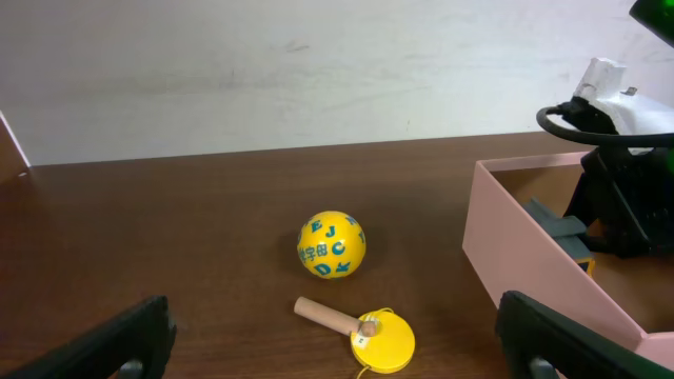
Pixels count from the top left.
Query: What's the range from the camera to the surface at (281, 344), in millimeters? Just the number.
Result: 276
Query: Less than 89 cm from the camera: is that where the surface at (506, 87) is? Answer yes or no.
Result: yes
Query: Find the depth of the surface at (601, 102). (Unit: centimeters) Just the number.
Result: 23.5
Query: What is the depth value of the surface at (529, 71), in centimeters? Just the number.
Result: 57.2
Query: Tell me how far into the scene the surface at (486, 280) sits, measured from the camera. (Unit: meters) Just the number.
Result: 0.315
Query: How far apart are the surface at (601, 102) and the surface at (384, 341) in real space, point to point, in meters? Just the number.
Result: 0.232
